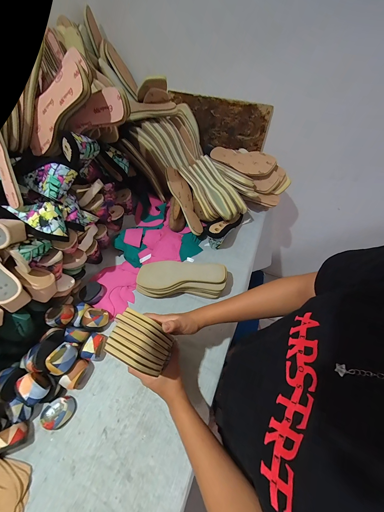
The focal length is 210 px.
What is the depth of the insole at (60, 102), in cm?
44.2
